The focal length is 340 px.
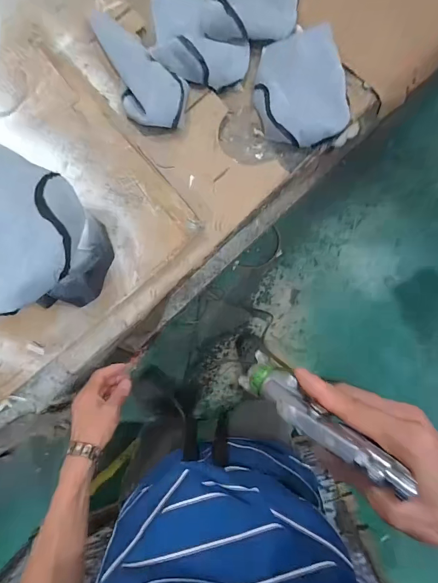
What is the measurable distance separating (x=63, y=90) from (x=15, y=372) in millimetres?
579

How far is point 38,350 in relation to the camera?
26.25 inches

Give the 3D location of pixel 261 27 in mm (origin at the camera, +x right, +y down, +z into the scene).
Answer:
(90, -555, 710)

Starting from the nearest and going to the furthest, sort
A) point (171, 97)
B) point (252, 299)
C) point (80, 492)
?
point (80, 492) → point (171, 97) → point (252, 299)

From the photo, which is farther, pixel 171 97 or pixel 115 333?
pixel 115 333

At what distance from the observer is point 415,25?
0.84m

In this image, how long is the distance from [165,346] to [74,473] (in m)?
0.98

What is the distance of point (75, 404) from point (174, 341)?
909 mm

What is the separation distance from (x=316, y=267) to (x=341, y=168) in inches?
17.65

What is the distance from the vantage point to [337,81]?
681mm

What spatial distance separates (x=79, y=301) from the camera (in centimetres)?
63.9

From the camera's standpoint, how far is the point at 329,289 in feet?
4.64

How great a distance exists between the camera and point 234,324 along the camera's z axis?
1.40m

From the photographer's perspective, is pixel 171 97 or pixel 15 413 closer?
pixel 171 97

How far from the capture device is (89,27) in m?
0.70

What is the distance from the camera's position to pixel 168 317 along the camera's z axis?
4.206 ft

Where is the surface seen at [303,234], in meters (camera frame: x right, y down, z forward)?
(0.347, -0.234, 1.392)

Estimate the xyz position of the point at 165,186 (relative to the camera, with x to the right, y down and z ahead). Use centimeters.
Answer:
(-10.3, -20.2, 64.9)

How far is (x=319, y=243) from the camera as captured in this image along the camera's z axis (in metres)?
1.40

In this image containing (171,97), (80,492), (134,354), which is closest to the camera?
(80,492)

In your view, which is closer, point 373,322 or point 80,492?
point 80,492

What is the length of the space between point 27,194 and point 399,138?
61.47 inches

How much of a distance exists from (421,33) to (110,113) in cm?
78.2
